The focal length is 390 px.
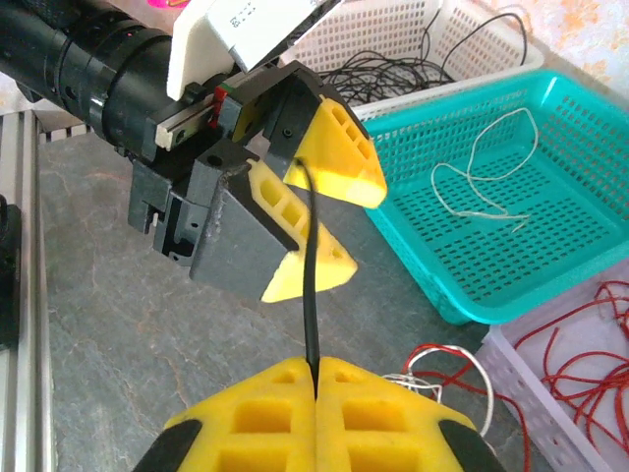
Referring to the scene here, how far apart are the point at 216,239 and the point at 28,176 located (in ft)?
1.733

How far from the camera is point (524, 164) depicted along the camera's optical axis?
21.73 inches

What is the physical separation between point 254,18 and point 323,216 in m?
0.369

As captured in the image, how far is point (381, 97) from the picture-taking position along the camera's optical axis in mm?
628

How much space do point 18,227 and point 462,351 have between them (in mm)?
534

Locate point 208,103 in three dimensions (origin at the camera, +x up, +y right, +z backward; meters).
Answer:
(0.054, -0.046, -0.159)

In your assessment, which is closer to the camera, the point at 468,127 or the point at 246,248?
the point at 246,248

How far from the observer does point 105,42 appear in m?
0.165

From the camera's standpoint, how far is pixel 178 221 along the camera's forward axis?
162 mm

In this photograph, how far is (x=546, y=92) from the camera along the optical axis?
0.522 m

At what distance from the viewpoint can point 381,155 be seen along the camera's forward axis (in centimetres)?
47.2

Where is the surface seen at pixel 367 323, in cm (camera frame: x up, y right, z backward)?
(-9.6, 5.2, -41.0)

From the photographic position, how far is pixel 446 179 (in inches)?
20.92

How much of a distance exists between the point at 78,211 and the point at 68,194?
3.8 centimetres

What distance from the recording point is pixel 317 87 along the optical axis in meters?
0.205

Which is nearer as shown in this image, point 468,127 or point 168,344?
point 168,344

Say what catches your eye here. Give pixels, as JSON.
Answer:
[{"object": "black cable", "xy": [312, 284]}]

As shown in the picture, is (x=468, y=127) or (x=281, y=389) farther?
(x=468, y=127)
